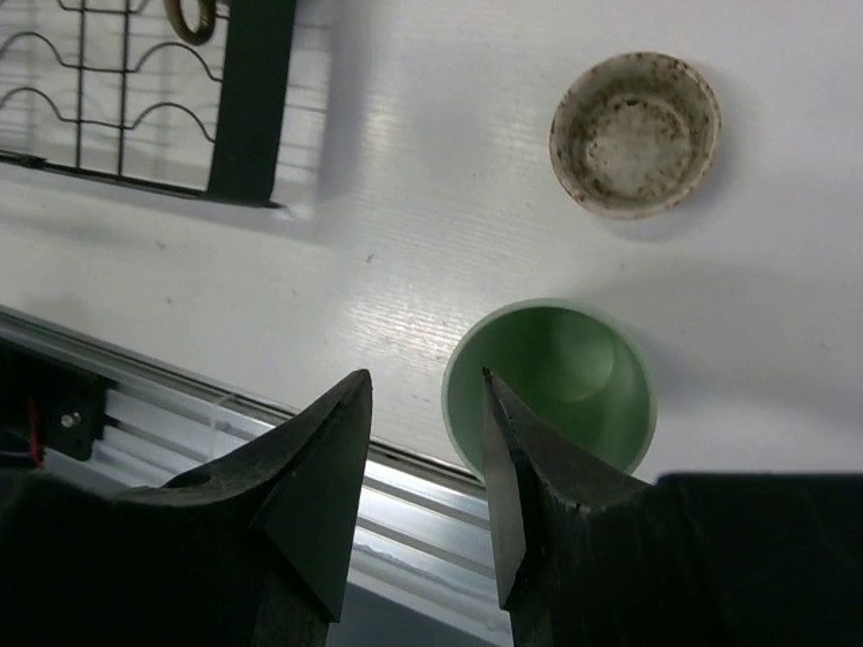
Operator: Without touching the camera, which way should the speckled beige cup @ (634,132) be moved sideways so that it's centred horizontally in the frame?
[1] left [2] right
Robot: 1
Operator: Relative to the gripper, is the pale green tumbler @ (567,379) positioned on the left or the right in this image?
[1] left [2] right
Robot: 2
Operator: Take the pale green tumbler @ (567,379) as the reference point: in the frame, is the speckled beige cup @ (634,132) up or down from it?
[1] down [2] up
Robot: 2
